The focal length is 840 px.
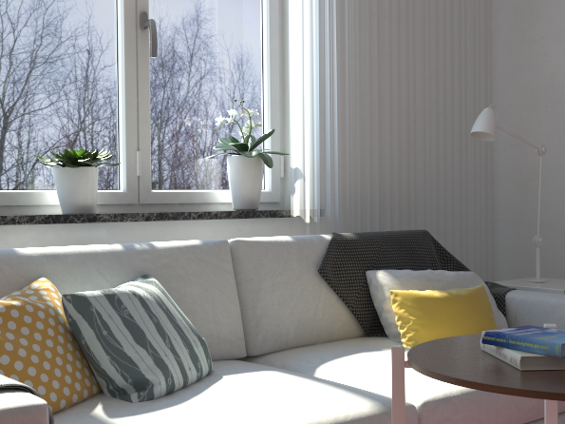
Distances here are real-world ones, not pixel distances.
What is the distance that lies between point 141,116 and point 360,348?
1.23 metres

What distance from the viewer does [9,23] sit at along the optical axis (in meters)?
2.96

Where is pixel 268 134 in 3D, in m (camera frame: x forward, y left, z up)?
(3.43, 0.06, 0.32)

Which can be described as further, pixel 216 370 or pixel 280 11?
pixel 280 11

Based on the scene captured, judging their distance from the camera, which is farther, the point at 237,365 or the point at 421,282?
the point at 421,282

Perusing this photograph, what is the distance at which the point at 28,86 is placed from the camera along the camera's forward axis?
3004 mm

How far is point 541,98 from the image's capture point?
163 inches

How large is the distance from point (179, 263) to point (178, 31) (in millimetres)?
1156

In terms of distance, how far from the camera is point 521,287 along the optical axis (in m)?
3.59

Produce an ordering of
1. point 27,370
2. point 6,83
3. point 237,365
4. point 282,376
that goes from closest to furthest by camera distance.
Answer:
point 27,370 < point 282,376 < point 237,365 < point 6,83

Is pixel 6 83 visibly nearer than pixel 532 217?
Yes

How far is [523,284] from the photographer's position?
365 cm

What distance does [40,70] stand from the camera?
3.03m

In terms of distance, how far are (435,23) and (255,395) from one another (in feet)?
7.63

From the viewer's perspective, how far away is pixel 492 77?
434 centimetres

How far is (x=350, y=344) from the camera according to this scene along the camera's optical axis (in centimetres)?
296

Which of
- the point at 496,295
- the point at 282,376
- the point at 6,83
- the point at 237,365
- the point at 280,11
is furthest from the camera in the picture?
the point at 280,11

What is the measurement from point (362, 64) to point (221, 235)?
99 centimetres

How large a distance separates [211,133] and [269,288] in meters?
0.90

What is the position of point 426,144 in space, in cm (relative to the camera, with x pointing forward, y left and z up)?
(391, -66, 31)

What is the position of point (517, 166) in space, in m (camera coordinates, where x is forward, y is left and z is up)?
(4.24, -1.17, 0.23)

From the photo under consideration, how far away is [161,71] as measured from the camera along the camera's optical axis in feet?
11.0

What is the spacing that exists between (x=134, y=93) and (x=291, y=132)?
65 centimetres
